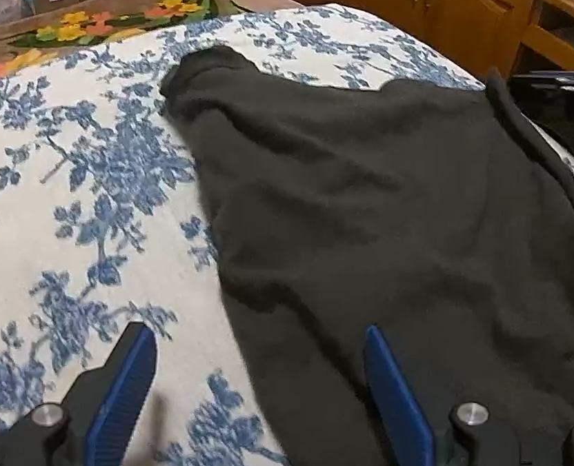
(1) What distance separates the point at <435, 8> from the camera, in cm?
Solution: 120.3 cm
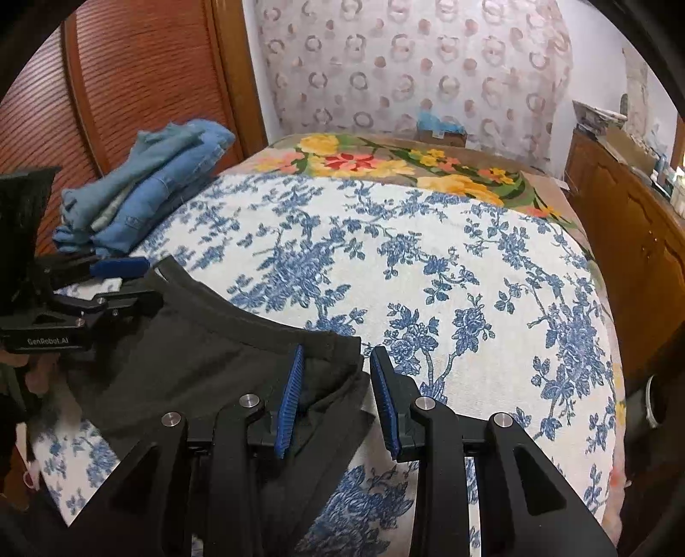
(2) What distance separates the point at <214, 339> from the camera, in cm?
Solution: 14.9 cm
